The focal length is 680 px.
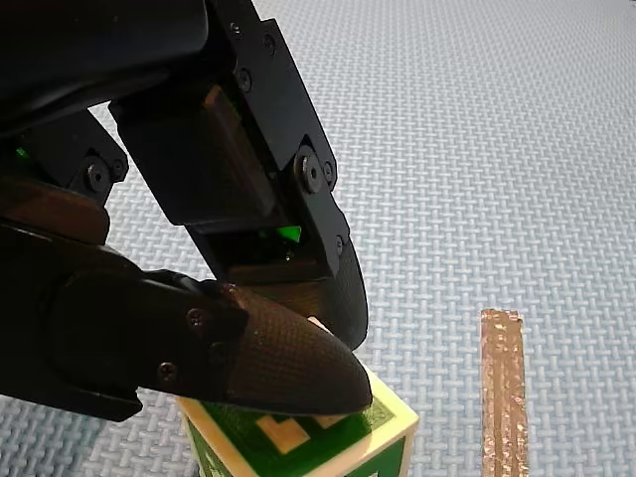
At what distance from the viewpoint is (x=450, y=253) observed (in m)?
0.20

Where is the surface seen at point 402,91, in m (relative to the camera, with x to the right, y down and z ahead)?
(0.057, -0.078, 0.277)

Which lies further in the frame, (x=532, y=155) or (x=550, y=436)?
(x=532, y=155)

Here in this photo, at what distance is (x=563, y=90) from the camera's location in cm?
27.2

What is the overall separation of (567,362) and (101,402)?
0.412ft

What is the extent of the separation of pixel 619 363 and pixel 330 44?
0.748 feet

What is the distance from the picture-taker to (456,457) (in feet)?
0.47

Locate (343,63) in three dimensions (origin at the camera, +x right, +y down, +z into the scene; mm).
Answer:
(35, -99, 304)

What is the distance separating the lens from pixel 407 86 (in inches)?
11.03

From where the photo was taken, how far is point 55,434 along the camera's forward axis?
0.16m

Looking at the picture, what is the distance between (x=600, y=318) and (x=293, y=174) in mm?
106

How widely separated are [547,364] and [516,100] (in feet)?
0.49

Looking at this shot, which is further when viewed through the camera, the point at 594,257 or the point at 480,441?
the point at 594,257

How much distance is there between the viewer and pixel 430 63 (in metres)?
0.30

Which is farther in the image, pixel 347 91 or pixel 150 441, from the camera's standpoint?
pixel 347 91

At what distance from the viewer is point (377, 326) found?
17.6 cm

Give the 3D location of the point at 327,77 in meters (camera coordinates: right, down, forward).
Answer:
(0.026, -0.088, 0.293)

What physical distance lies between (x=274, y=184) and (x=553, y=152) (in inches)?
6.26

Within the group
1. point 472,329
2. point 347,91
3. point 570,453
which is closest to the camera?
point 570,453

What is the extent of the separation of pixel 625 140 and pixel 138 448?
0.729 ft

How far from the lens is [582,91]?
27.2 centimetres

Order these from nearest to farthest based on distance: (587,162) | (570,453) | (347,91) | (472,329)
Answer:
(570,453) → (472,329) → (587,162) → (347,91)

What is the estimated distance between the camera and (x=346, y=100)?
0.27 meters
